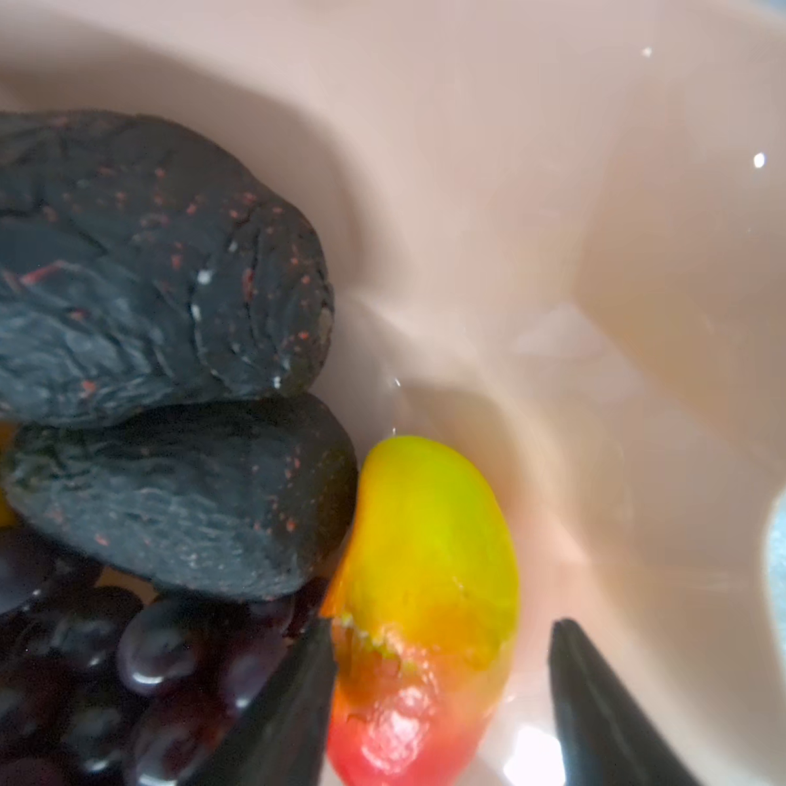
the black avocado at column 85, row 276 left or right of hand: left
